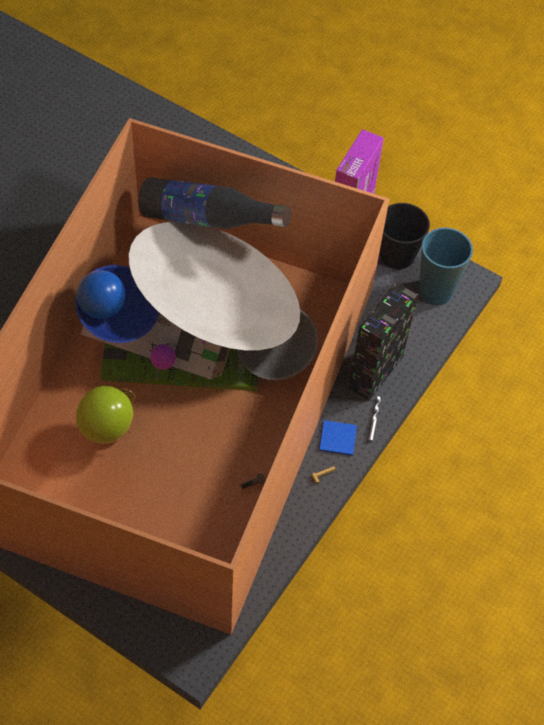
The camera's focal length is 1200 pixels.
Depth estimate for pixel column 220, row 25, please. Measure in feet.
10.6 feet

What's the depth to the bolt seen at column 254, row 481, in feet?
5.5 feet

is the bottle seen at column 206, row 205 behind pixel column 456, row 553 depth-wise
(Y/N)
N

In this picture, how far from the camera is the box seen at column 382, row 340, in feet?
5.3 feet

